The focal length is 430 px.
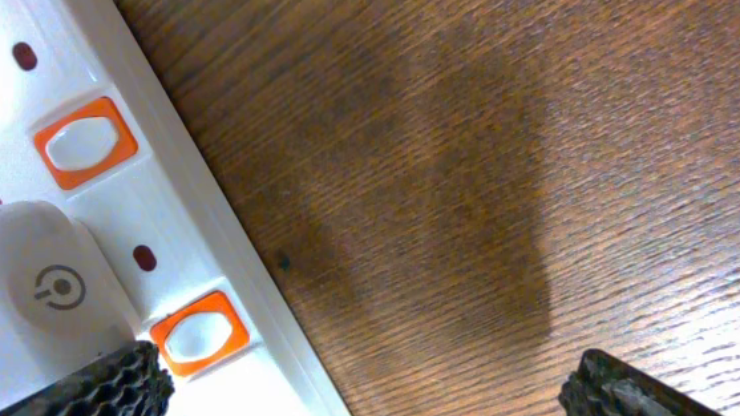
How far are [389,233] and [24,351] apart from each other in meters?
0.081

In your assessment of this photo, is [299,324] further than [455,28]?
Yes

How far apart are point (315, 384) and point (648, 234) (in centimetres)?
9.2

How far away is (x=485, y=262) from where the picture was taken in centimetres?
11.2

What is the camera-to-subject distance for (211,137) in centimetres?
12.4

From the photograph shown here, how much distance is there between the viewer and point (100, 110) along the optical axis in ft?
0.341

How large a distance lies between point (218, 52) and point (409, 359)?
0.332 feet

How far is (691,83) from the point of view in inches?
3.64

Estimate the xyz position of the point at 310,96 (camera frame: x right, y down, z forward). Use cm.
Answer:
(-1.6, -3.0, 11.5)

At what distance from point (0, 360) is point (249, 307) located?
0.048 meters

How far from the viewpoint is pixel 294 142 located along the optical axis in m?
0.119

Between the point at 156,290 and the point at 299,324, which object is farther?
the point at 299,324

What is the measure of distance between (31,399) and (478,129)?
10.1 centimetres

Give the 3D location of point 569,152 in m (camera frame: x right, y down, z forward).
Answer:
(0.047, -0.013, 0.101)

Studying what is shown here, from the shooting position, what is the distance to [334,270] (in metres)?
0.123

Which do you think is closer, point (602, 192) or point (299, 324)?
point (602, 192)

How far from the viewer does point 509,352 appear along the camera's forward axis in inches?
4.52

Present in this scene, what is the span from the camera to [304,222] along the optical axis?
0.122 meters

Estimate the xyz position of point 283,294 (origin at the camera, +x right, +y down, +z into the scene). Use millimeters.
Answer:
(-26, 26, 128)

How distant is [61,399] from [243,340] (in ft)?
0.147

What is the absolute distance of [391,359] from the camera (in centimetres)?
12.4
